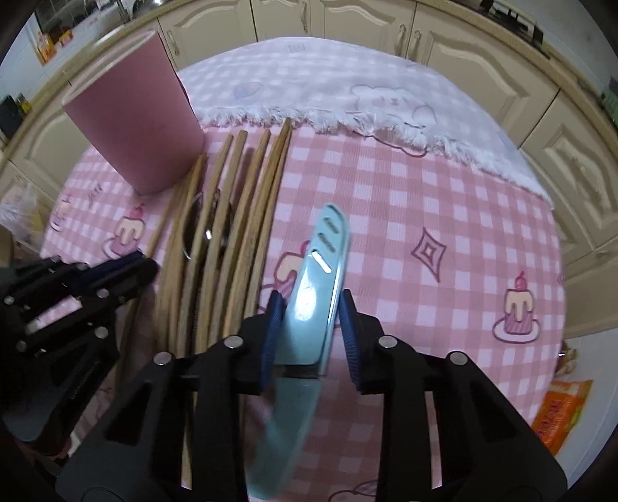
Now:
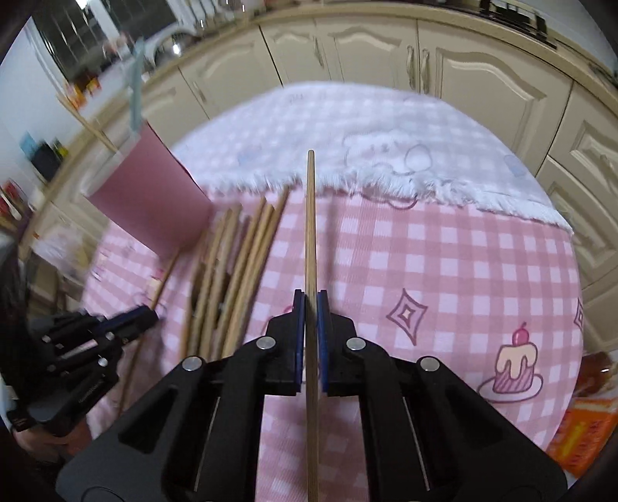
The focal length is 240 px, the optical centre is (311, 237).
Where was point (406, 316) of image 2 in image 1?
[428, 253]
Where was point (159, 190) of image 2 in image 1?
[157, 105]
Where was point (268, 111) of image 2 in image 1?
[266, 55]
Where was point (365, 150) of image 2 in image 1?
[376, 100]
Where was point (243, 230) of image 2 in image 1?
[247, 160]
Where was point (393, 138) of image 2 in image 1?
[401, 95]
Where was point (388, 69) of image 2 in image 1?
[375, 42]
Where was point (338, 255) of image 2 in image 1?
[357, 190]
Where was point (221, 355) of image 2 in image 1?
[227, 300]
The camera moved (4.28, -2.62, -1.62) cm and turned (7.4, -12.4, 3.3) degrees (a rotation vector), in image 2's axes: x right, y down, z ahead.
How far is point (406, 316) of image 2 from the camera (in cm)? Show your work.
Same point in image 1: (428, 253)
Lens distortion: too large to triangulate
Estimated depth: about 13.0 cm
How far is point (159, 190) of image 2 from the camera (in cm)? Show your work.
Same point in image 1: (157, 105)
Lens distortion: too large to triangulate
Estimated depth: about 15.6 cm
